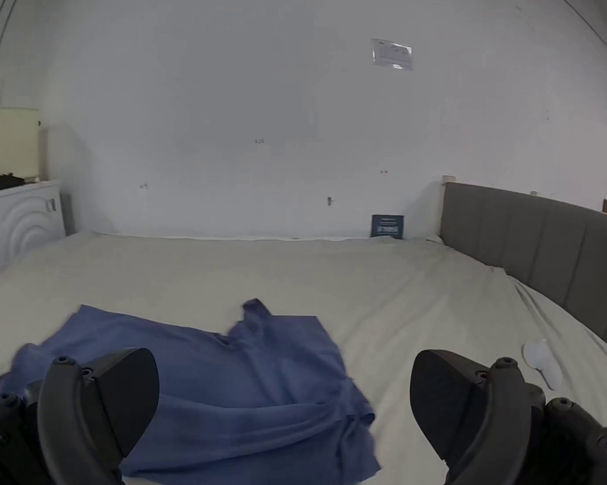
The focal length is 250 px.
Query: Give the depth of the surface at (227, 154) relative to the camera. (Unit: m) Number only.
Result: 1.123
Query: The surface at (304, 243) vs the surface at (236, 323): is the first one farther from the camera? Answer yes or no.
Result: Yes
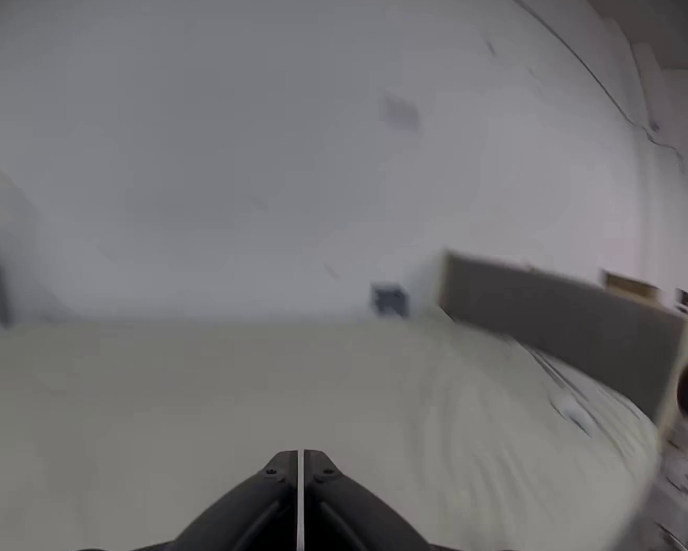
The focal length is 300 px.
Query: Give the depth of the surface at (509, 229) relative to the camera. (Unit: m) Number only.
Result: 1.787
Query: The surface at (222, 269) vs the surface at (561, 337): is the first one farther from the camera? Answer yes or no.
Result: Yes
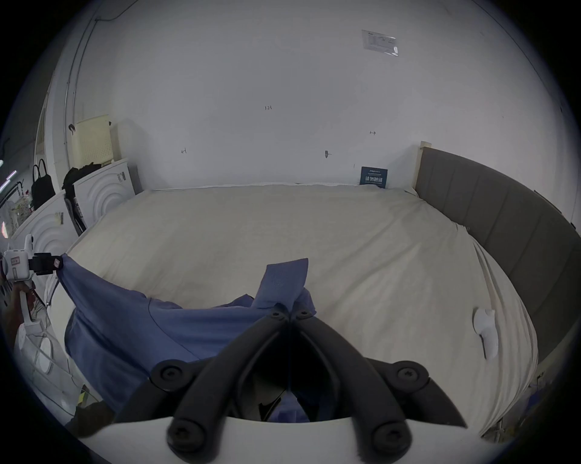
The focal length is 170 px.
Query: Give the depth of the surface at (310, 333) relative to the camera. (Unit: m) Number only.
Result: 0.075
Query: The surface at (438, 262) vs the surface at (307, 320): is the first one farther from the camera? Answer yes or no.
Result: Yes
